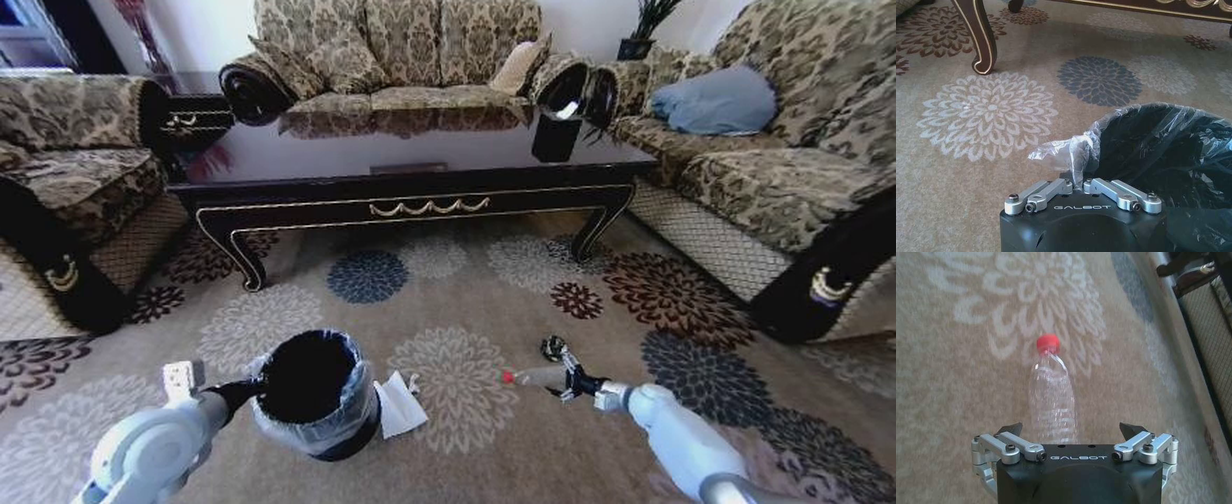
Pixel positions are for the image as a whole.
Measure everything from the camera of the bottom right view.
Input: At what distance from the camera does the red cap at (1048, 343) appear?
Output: 28.3cm
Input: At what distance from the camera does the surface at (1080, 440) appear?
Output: 32.9cm
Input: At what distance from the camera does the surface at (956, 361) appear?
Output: 22.0cm
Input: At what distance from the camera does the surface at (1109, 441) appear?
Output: 38.6cm
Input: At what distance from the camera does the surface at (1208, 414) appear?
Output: 126.0cm
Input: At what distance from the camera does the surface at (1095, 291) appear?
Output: 55.0cm
